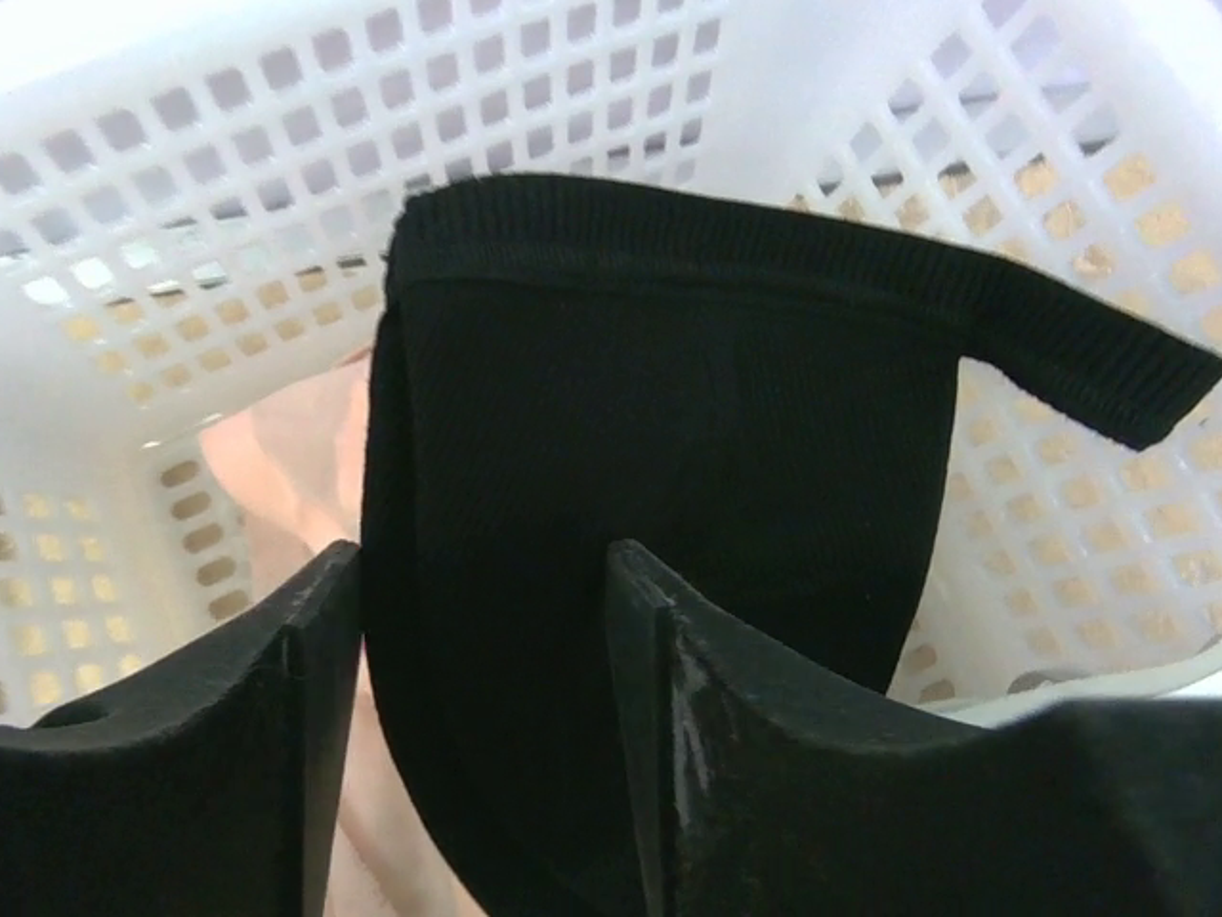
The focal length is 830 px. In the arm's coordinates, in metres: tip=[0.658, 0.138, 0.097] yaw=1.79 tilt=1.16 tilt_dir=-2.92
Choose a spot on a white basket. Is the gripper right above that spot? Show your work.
White basket: at (23, 247)
Going straight down, the gripper lands at: (483, 557)
Error right in the picture ≈ -0.087 m
Error up in the picture ≈ 0.058 m
Picture right, in the arm's axes = (cos(yaw), sin(yaw)) = (cos(1.79), sin(1.79)) = (-0.217, 0.976)
Picture up, in the arm's axes = (-sin(yaw), cos(yaw)) = (-0.976, -0.217)
Move = error right × picture right + error up × picture up = -0.087 × (-0.217, 0.976) + 0.058 × (-0.976, -0.217) = (-0.038, -0.097) m
Target = tip + move = (0.658, 0.138) + (-0.038, -0.097) = (0.620, 0.041) m
Distance to move = √((-0.038)² + (-0.097)²) = 0.104 m
Lined up (within 0.02 m)? 0.104 ≥ 0.02, so no
